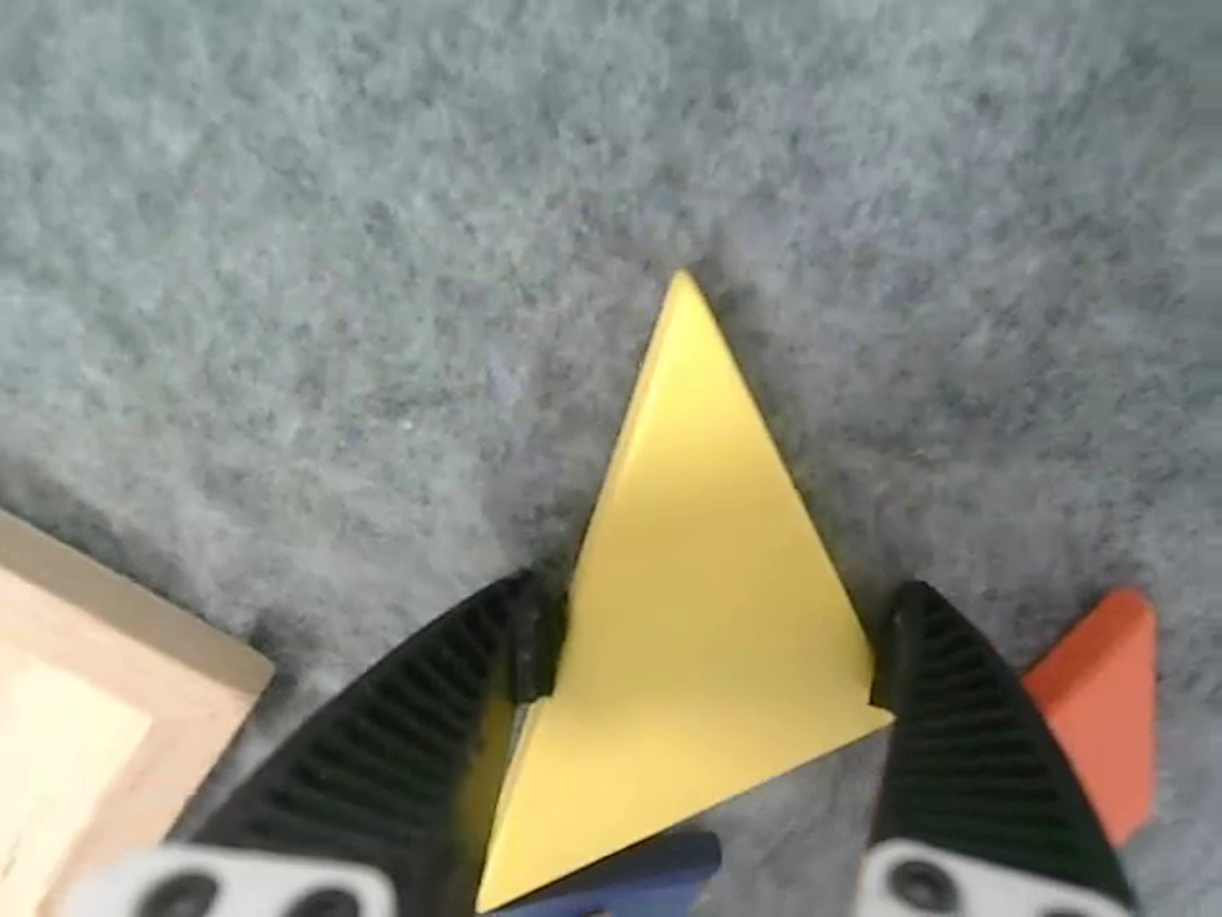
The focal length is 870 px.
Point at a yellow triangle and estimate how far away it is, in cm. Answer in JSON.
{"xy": [715, 667], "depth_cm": 11.5}
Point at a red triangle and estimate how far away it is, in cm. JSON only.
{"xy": [1093, 686], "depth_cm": 11.4}
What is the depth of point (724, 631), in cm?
11.3
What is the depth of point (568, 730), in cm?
11.7
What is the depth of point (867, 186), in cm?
10.0
